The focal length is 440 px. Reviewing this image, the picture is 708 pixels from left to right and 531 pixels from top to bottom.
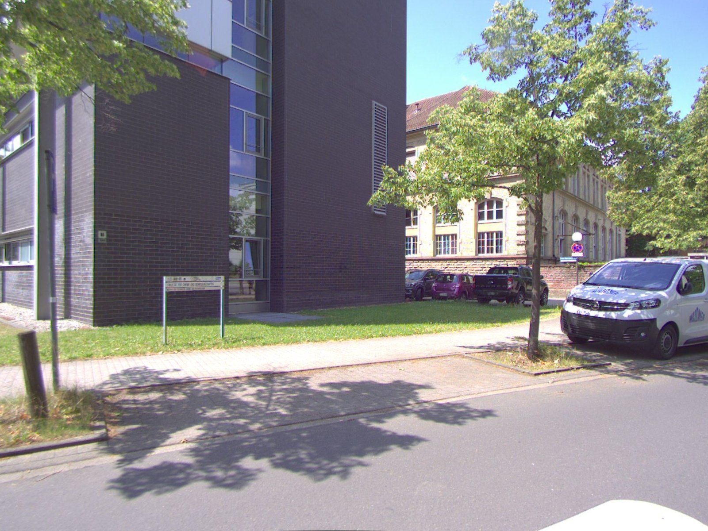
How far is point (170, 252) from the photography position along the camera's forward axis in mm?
11780

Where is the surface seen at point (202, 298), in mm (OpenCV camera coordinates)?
(-4452, 908, 12560)

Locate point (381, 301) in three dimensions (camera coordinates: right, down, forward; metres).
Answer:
(1.13, 1.43, 18.32)

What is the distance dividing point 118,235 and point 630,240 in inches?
3158

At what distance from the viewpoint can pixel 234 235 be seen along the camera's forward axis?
657 inches

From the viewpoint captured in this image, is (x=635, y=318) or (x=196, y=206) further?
(x=196, y=206)

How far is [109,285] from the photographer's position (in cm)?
1056

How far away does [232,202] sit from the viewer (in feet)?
48.7

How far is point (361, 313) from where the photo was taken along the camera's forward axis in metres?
13.4

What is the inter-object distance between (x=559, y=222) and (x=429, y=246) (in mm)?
13013

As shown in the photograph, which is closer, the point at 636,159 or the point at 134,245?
the point at 636,159

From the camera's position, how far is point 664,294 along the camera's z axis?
8.53m

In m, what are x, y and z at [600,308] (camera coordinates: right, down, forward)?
(4.78, 0.80, 8.69)

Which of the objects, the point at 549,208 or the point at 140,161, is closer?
the point at 140,161

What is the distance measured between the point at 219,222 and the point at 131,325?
4137mm

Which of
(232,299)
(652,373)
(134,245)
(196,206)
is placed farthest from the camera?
(232,299)

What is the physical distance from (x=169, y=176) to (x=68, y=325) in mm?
4431

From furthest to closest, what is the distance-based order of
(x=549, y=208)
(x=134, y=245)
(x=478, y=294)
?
(x=549, y=208), (x=478, y=294), (x=134, y=245)

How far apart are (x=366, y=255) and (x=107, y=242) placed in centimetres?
1042

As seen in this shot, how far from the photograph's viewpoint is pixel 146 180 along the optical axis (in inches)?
443

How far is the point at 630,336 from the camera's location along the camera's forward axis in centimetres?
834

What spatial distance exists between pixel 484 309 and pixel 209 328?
9.68 metres

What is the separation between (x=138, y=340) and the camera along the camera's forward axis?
7.84 m
